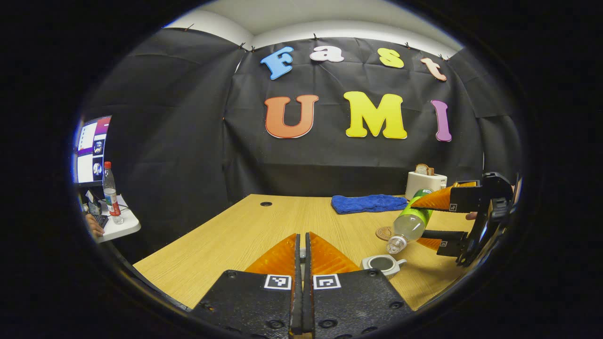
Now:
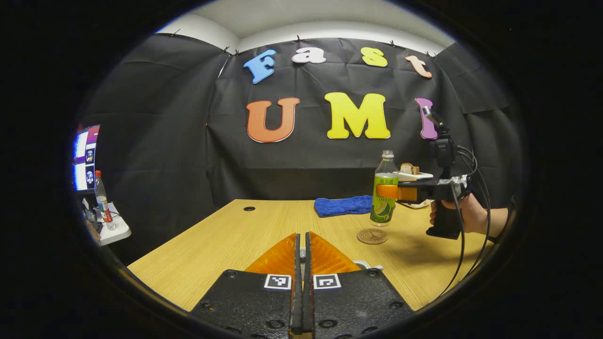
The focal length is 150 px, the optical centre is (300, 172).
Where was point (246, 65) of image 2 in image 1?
[263, 61]
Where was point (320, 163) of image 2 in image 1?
[338, 160]
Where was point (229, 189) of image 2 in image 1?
[245, 184]
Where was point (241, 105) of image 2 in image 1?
[259, 101]
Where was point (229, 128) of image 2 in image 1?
[247, 123]
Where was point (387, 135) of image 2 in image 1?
[404, 136]
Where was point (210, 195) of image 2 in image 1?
[225, 190]
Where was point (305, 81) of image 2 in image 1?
[323, 79]
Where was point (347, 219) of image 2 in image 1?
[364, 217]
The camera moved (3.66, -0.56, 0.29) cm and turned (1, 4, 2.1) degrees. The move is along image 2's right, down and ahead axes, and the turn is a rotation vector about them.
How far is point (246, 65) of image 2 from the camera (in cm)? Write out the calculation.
Same point in image 1: (263, 61)
Lens distortion: too large to triangulate
Depth ~ 77.4 cm
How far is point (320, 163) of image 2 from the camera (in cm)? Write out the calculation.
Same point in image 1: (338, 160)
Lens distortion: small
Corrected for the turn = (338, 160) rotated by (-1, -4, -2.1) degrees = (327, 162)
Shift in x = 327 - 320 = 7 px, too small to triangulate
Depth ~ 73.1 cm
